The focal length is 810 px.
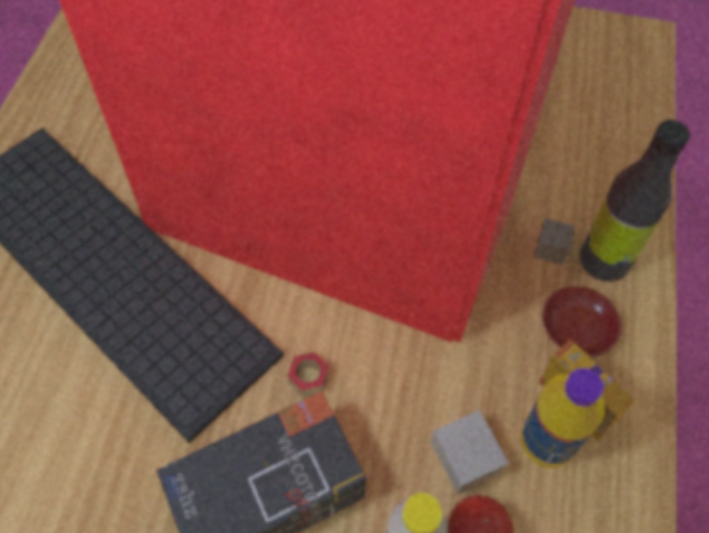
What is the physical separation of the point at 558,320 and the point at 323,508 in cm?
32.7

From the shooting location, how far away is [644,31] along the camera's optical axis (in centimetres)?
111.0

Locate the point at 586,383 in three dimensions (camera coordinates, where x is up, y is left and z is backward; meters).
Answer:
(-0.100, -0.198, -0.691)

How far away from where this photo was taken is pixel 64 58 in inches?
42.15

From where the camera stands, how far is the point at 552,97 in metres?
1.05

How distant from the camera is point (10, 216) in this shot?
3.047 feet

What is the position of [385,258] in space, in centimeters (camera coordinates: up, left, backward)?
(0.8, -3.0, -77.8)

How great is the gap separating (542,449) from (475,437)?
0.209ft

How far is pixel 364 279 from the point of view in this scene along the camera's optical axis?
83.1 centimetres

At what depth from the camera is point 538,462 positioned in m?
0.80

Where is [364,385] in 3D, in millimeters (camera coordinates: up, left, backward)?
(-124, -10, -847)

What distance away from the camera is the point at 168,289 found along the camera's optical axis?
882mm

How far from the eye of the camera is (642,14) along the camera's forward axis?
209.7 cm

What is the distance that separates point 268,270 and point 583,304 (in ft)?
1.15

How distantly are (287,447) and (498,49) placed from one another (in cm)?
41.4

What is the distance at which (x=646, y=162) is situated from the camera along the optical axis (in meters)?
0.76
